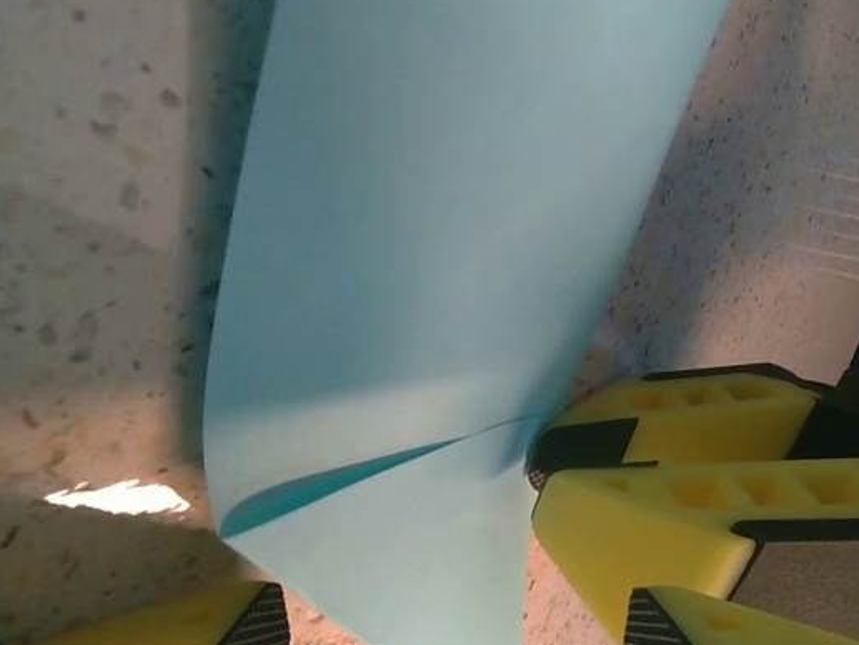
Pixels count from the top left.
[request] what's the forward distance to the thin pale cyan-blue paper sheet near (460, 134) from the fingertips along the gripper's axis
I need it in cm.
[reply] Approximately 3.2 centimetres
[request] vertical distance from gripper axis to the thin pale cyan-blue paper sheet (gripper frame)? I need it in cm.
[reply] 6.1 centimetres up
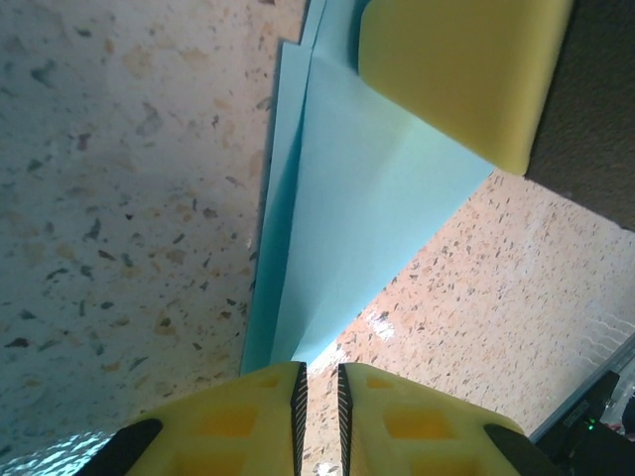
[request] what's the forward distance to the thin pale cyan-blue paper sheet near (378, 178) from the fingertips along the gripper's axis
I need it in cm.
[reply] Approximately 2.7 centimetres
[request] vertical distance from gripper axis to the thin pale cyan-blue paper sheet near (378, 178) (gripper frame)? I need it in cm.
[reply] 4.2 centimetres up
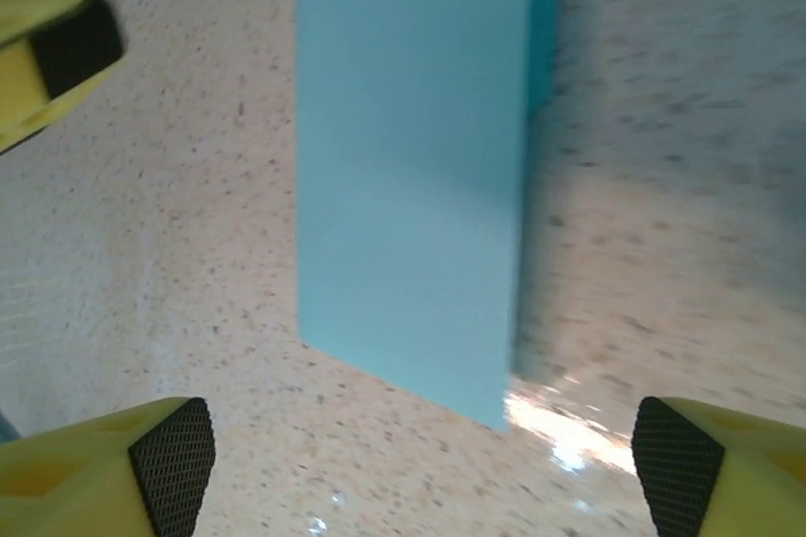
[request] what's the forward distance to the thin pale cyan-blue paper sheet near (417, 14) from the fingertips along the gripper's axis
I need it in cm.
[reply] Approximately 10.7 centimetres
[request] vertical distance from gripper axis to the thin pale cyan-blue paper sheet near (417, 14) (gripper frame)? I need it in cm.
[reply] 5.9 centimetres up
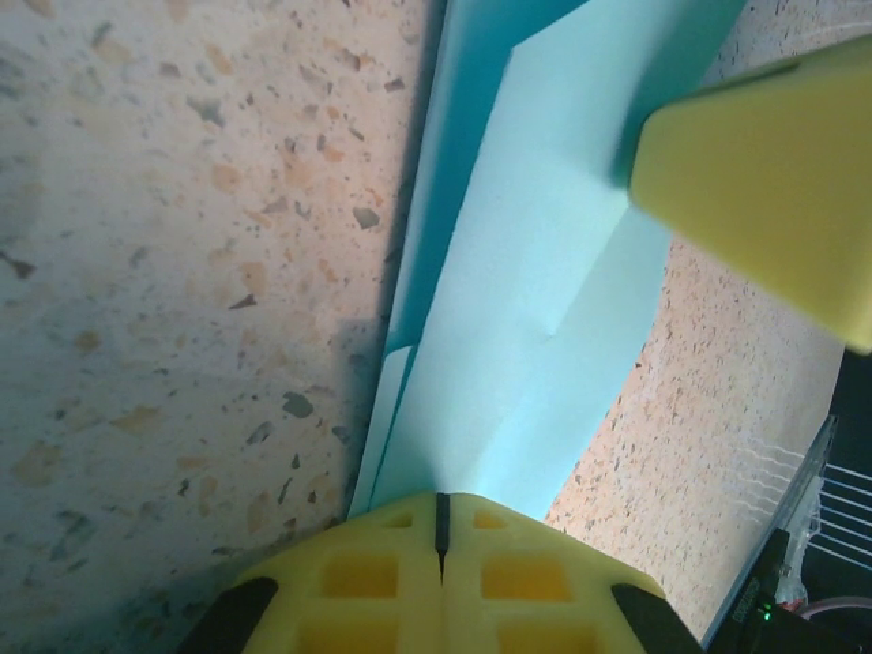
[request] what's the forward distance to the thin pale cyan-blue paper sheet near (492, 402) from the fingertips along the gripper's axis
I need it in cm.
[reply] Approximately 1.0 centimetres
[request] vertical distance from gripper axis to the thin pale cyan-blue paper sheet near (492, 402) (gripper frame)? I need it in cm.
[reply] 1.8 centimetres up
